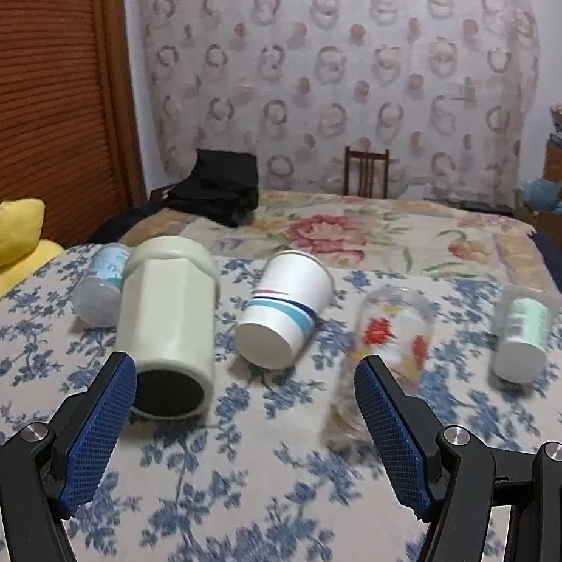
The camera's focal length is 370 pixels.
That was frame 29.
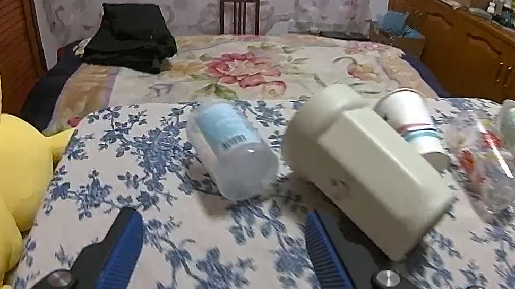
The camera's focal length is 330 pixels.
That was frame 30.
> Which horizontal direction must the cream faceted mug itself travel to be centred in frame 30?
Left
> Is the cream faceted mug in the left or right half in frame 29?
Left
